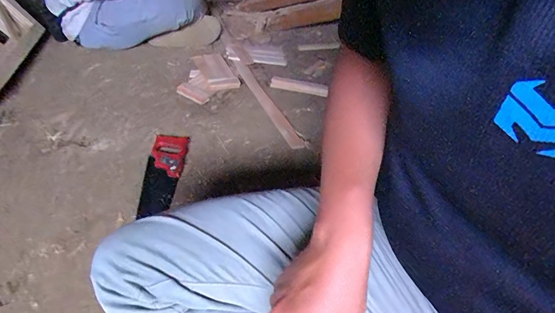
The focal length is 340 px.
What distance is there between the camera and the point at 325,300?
281mm

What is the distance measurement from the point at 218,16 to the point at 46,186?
889 mm

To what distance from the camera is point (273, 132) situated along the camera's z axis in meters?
0.911

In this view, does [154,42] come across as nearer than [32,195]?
No

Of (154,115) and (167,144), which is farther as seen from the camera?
(154,115)

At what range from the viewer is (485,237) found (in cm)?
34.0

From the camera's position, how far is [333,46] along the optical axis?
121.0cm

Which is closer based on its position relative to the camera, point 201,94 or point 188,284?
point 188,284

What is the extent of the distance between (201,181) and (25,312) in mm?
402

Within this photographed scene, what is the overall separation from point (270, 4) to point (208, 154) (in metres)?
0.784

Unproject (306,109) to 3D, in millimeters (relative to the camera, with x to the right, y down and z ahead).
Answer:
(84, -138, 984)

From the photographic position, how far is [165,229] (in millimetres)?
396

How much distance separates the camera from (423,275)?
35.0 centimetres

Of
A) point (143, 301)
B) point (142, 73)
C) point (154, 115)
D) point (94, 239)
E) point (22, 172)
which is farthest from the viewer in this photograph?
point (142, 73)

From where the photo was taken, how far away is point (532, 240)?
0.321 metres

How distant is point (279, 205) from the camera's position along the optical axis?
43.8 centimetres

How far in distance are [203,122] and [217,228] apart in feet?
1.916

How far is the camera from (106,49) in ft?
3.850

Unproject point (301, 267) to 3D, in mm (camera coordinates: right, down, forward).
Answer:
(22, 101, 306)

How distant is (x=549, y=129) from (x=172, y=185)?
0.723 metres

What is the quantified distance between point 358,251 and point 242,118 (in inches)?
27.69

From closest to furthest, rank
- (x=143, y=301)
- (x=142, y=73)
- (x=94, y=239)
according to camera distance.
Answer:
1. (x=143, y=301)
2. (x=94, y=239)
3. (x=142, y=73)

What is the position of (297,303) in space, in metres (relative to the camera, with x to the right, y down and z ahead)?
(0.016, 0.123, 0.283)
